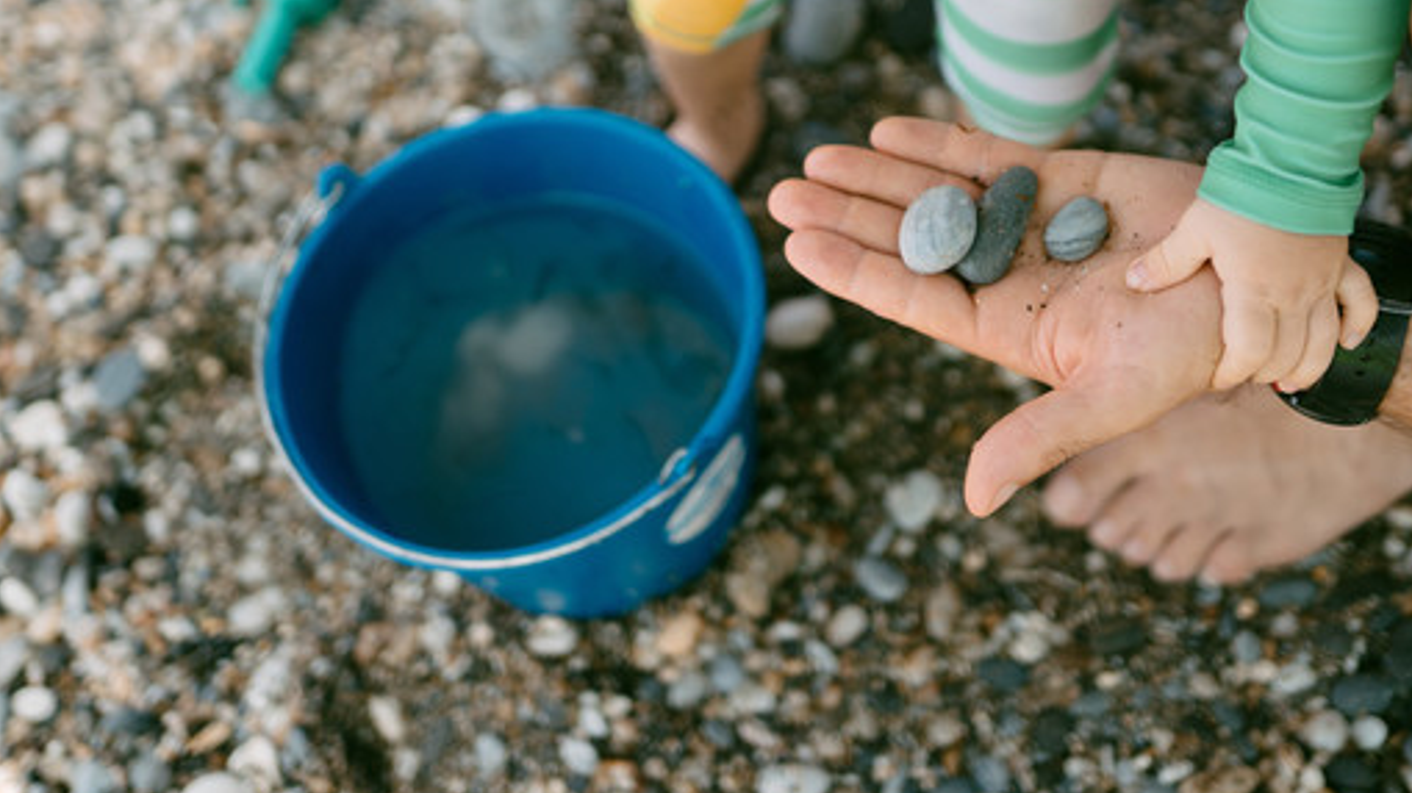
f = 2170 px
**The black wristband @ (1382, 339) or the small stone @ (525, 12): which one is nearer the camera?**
the black wristband

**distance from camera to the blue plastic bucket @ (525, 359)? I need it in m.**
0.834 metres

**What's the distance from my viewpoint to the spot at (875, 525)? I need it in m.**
0.822 metres

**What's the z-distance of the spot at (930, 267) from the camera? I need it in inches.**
28.5 inches

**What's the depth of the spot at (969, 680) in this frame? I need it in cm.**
79.1 centimetres

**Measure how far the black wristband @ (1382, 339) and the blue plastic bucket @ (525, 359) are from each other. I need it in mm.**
324 millimetres

